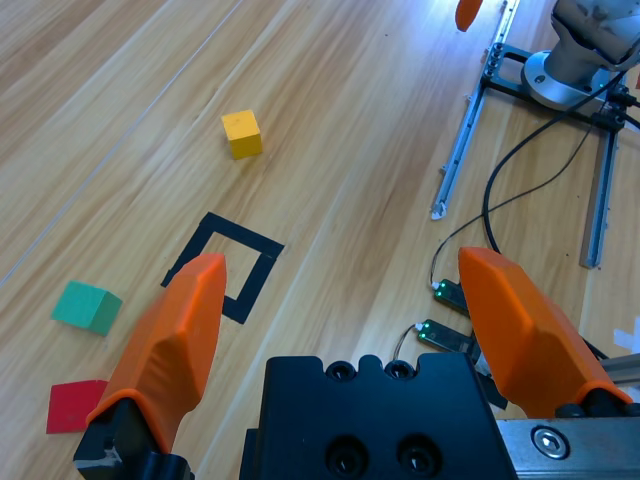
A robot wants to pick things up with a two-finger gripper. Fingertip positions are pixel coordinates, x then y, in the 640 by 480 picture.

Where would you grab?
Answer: [[220, 146], [265, 135]]

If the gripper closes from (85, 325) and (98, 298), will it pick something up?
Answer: No

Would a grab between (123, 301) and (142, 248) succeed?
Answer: No

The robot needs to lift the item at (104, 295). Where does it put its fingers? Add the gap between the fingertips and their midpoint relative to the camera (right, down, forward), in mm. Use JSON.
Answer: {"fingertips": [[62, 338], [122, 285]], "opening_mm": 74, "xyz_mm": [-234, 71, 405]}

